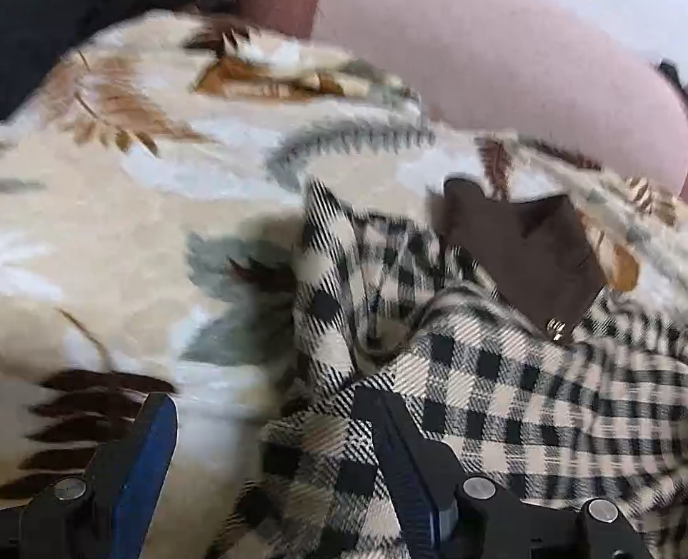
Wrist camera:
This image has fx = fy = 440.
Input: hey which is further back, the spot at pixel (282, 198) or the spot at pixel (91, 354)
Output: the spot at pixel (282, 198)
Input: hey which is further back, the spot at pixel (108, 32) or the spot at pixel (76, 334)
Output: the spot at pixel (108, 32)
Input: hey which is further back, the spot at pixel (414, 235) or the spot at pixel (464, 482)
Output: the spot at pixel (414, 235)
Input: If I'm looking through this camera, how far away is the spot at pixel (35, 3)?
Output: 24.1cm
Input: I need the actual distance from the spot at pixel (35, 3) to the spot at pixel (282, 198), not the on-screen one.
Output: 27.3cm
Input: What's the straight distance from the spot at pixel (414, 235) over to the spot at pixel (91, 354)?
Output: 20.9cm
